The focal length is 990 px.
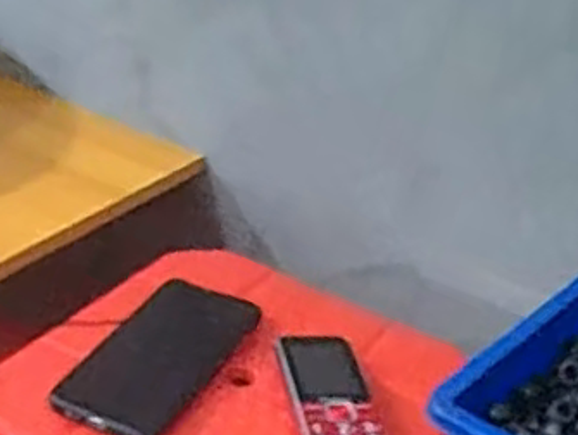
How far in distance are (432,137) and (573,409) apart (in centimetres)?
25.9

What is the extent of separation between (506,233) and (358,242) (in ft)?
0.461

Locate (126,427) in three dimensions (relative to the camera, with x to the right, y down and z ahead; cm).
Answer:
(-10.2, 13.2, 61.8)

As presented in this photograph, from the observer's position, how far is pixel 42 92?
3.307 ft

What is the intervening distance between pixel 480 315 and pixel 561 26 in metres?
0.224

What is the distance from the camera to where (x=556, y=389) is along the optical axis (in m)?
0.573

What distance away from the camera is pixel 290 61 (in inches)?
31.38

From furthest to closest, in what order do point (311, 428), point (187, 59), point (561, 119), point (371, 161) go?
point (187, 59)
point (371, 161)
point (561, 119)
point (311, 428)

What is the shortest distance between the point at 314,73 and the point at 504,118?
156 millimetres

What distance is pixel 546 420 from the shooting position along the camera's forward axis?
0.552 metres

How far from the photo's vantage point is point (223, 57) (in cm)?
84.5

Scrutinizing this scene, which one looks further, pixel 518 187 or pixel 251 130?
pixel 251 130

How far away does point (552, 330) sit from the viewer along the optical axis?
0.617 metres

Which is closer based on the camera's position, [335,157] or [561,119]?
[561,119]

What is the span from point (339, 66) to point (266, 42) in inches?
2.80

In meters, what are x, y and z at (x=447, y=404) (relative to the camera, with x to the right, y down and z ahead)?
(0.084, 0.100, 0.528)

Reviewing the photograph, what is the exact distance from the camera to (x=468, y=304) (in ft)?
2.546

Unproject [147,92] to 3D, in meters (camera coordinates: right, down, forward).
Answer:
(-0.131, -0.116, 0.923)

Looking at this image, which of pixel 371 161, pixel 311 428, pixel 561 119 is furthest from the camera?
pixel 371 161

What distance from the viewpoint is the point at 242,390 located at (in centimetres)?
65.0

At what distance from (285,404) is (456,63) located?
271 mm

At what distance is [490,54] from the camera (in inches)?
27.74

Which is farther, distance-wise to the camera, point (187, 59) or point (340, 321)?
point (187, 59)
